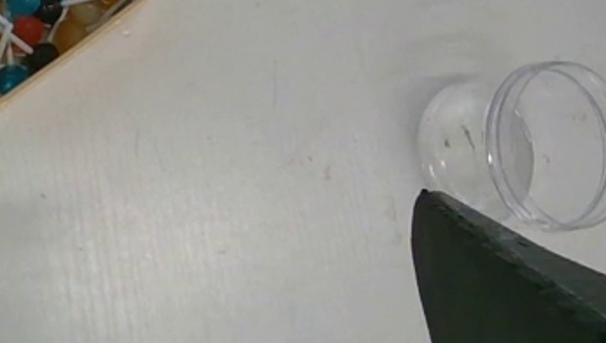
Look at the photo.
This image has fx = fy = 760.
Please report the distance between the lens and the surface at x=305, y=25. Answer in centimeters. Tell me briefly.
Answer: It's roughly 39.0 cm from the lens.
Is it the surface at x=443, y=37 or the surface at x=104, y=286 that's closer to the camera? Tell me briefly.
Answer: That would be the surface at x=104, y=286.
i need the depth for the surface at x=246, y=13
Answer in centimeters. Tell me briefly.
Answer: It's roughly 37.4 cm from the lens.
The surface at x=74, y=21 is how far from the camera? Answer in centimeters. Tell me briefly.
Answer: Approximately 31.8 cm.
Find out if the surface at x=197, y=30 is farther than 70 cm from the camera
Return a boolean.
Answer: False
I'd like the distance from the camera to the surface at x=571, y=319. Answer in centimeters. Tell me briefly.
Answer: It's about 9.0 cm away.
